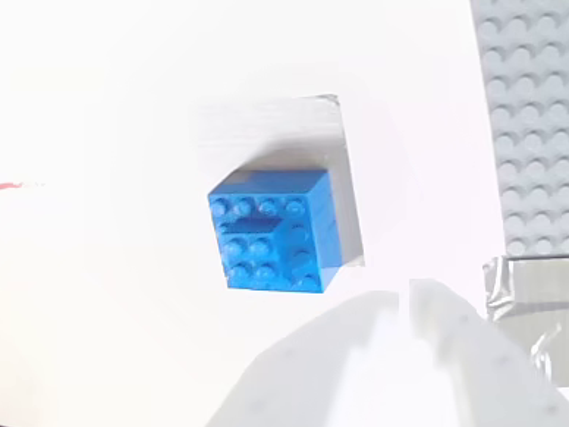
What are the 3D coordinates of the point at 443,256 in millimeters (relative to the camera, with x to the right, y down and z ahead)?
(48, 13, 241)

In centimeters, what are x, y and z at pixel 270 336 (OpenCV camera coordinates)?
(-0.5, 4.3, 27.8)

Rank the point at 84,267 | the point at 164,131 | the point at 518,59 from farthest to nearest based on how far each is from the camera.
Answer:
the point at 84,267
the point at 164,131
the point at 518,59

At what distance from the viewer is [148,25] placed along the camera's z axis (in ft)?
0.81

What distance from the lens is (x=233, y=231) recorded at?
23.5 cm

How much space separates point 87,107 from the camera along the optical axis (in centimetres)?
26.8

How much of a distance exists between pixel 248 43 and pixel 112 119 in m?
0.06

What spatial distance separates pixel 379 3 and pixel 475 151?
0.164 feet

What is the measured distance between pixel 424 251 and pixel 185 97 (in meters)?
0.09

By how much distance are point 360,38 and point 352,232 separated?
6.1 cm

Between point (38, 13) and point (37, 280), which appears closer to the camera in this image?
point (38, 13)

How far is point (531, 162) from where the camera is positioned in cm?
21.8

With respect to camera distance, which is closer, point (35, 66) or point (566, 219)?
point (566, 219)

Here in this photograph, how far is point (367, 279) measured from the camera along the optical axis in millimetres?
254

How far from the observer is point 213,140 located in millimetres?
254

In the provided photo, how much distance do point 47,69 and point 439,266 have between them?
14.9 centimetres

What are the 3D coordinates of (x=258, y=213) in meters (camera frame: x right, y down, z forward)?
(-0.007, 0.000, 0.236)

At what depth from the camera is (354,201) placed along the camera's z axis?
24.5cm

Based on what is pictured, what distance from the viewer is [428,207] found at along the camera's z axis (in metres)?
0.24

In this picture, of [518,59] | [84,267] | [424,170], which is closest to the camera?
[518,59]

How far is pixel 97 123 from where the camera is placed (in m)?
0.27

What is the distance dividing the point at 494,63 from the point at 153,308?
154 mm

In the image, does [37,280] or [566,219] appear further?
[37,280]
